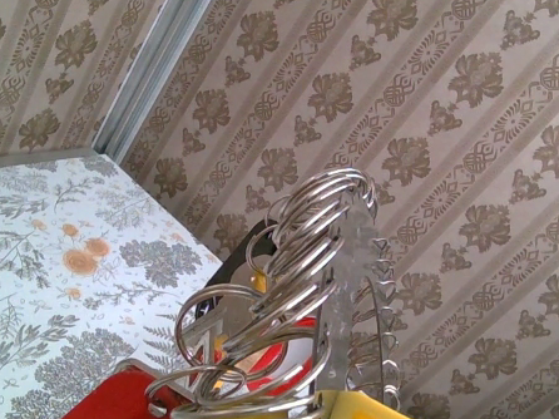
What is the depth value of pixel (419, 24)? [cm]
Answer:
From the lens, pixel (419, 24) is about 64.4 centimeters away.
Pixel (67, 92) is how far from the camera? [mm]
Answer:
Looking through the camera, pixel (67, 92) is about 703 millimeters away.
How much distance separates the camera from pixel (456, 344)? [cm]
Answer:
The distance between the lens and pixel (456, 344) is 69.9 centimeters.
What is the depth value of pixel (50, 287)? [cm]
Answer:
Seen from the camera, pixel (50, 287) lies at a depth of 52.9 centimeters.
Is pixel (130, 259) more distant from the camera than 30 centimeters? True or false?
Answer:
True.
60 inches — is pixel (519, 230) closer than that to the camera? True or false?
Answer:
True.
